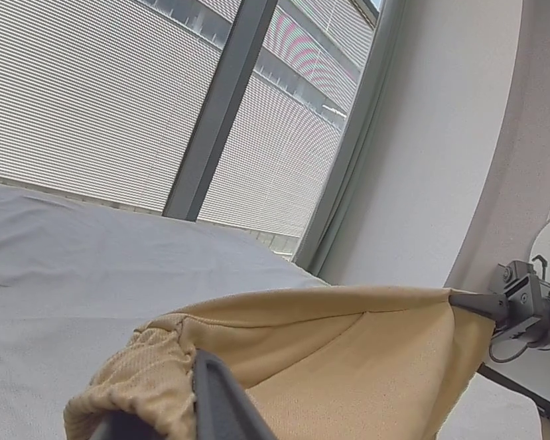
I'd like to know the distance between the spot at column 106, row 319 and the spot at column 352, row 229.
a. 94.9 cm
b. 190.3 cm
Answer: b
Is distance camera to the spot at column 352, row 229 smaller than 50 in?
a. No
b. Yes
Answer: a
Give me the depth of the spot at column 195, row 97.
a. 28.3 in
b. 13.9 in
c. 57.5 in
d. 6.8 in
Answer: c
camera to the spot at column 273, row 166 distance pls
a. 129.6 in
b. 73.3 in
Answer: b
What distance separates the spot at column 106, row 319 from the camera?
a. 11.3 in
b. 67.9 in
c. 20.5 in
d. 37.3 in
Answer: c
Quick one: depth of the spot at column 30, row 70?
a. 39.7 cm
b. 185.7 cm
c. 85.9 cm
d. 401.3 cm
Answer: c
